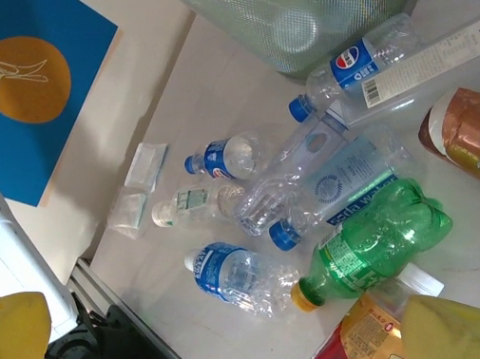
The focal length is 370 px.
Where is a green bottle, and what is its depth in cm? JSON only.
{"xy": [403, 223], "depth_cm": 29.7}
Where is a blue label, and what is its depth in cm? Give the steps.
Pixel: (354, 65)
Opposite edges: (333, 74), (370, 55)
Span in pixels = √((370 − 333)² + (74 − 55)²) = 42 px
Actual span ≈ 4.1 cm
Distance = focal length × actual span ÷ span in pixels = 370 × 4.1 ÷ 42 = 36.1 cm
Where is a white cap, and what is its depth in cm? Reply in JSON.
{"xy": [413, 277], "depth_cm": 28.9}
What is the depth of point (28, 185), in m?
0.73
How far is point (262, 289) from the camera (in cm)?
39.7
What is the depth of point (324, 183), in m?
0.36
